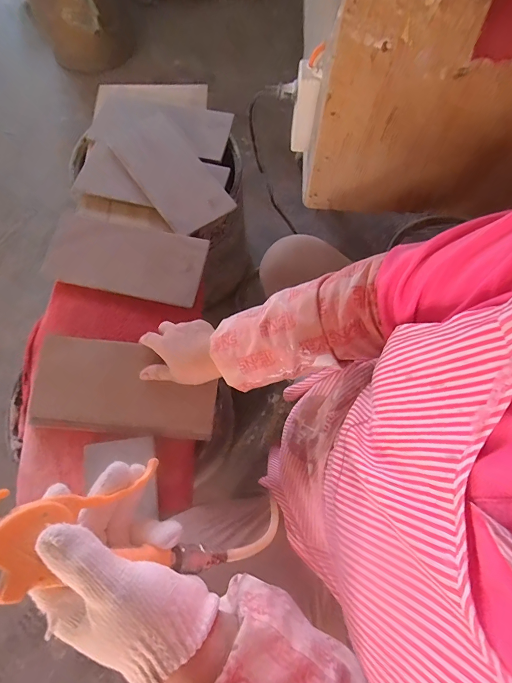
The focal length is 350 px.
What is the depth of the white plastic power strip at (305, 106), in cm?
52.8
